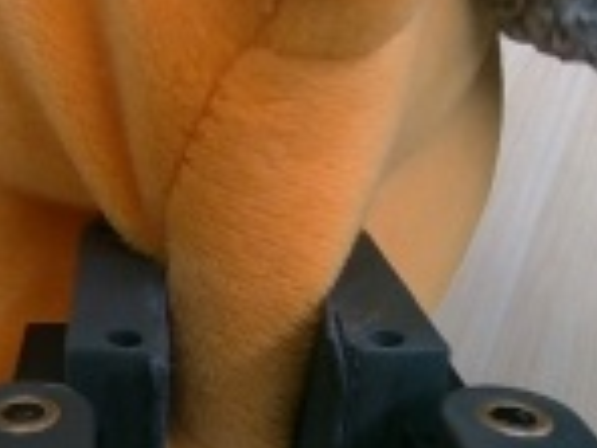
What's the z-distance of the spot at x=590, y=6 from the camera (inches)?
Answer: 4.9 in.
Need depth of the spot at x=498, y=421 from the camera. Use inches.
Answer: Estimated at 2.9 in.
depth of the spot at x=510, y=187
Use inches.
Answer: It's roughly 11.9 in from the lens.
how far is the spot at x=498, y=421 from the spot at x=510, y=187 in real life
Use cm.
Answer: About 23.6 cm.
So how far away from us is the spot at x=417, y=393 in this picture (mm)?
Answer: Roughly 79 mm from the viewpoint.
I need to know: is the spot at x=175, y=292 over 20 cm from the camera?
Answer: No
